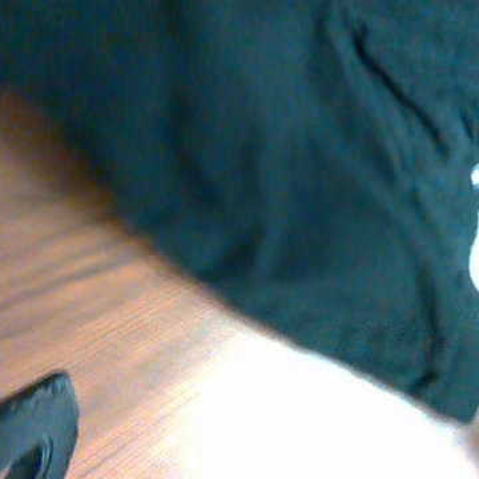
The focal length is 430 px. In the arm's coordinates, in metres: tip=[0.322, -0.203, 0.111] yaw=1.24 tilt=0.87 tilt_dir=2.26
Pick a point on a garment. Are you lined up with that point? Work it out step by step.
Garment: at (285, 124)
Going straight down, the gripper lands at: (142, 370)
Error right in the picture: about 0.071 m
Error up in the picture: about 0.144 m
Picture right, in the arm's axes = (cos(yaw), sin(yaw)) = (cos(1.24), sin(1.24)) = (0.325, 0.946)
Picture up, in the arm's axes = (-sin(yaw), cos(yaw)) = (-0.946, 0.325)
Move = error right * picture right + error up * picture up = 0.071 * (0.325, 0.946) + 0.144 * (-0.946, 0.325) = (-0.113, 0.114) m
Goal = tip + move = (0.322, -0.203) + (-0.113, 0.114) = (0.209, -0.089) m
Length of the move = sqrt((-0.113)^2 + 0.114^2) = 0.161 m
Lined up (within 0.02 m)? 0.161 >= 0.02, so no
